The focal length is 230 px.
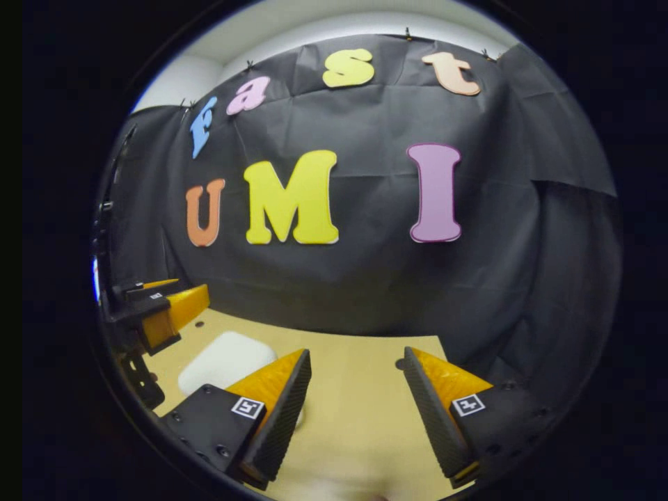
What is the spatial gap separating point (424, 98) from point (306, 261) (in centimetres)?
79.0

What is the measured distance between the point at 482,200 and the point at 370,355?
709 mm

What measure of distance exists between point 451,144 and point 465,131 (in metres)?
0.095

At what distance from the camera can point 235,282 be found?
0.850 metres

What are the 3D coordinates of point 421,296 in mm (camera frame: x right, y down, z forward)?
(299, 182, 713)

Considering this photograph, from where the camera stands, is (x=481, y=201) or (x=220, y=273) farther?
(x=220, y=273)

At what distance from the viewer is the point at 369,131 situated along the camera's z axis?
0.630 metres

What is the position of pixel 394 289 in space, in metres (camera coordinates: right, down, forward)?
(0.204, 0.151, 0.722)

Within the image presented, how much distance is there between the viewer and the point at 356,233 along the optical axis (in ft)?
2.318

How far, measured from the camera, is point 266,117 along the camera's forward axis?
27.22 inches

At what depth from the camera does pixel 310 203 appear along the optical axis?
715mm

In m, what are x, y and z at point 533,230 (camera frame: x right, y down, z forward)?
(0.765, -0.096, 0.603)

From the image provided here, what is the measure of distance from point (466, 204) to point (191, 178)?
110.0 centimetres

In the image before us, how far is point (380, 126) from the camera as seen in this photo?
61.8 cm

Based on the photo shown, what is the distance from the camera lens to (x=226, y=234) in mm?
822

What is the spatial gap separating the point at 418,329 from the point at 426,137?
77.8 centimetres

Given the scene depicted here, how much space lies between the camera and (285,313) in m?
0.840

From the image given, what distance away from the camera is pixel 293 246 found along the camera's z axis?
77.0 centimetres

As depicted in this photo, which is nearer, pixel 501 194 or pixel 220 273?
pixel 501 194

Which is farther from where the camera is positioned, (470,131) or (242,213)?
(242,213)

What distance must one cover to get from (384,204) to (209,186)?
0.696m
